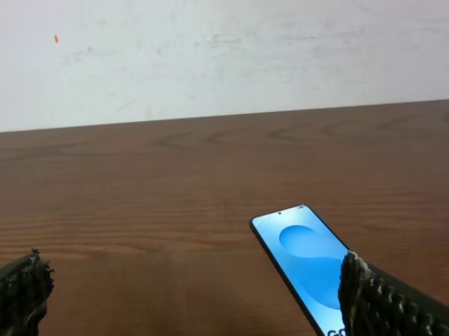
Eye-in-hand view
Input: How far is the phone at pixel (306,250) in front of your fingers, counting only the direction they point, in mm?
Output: 166 millimetres from the fingertips.
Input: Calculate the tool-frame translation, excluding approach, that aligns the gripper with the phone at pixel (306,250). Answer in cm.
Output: Move the gripper 10.9 centimetres right and 13.6 centimetres down.
